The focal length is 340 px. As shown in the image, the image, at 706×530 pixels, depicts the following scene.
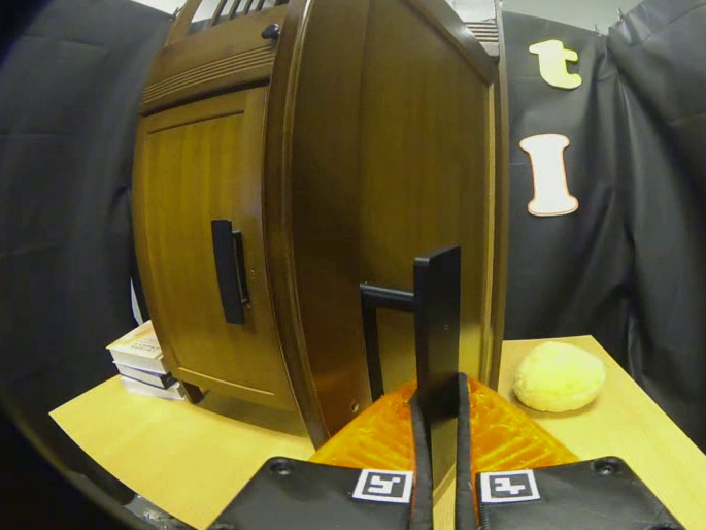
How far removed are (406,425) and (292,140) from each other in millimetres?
111

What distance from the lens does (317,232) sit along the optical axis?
0.115 metres

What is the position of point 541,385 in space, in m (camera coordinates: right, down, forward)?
(0.243, 0.195, 0.371)

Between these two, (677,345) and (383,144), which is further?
(677,345)

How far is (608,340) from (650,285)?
0.225m

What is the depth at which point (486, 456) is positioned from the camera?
7.4 centimetres

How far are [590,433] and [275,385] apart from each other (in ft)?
1.341

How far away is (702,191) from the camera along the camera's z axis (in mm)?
364

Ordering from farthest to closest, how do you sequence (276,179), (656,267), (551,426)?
(656,267), (551,426), (276,179)

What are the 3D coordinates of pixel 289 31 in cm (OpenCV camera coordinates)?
(-3.1, -9.3, 9.1)

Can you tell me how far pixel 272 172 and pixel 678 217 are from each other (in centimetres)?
80.4

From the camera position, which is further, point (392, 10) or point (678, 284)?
point (678, 284)

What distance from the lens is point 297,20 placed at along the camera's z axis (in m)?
0.089

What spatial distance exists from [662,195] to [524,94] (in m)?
0.493

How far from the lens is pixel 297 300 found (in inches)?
4.40

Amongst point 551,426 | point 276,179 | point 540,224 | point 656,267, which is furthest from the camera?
point 540,224

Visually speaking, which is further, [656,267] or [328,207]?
[656,267]

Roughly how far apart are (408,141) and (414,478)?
0.518ft

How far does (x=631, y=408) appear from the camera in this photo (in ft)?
1.027

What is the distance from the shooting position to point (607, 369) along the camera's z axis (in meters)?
0.433

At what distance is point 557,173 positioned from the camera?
0.709 meters

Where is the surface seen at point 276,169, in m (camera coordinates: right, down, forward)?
(-0.026, -0.034, 0.103)

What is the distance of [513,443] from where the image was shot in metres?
0.077
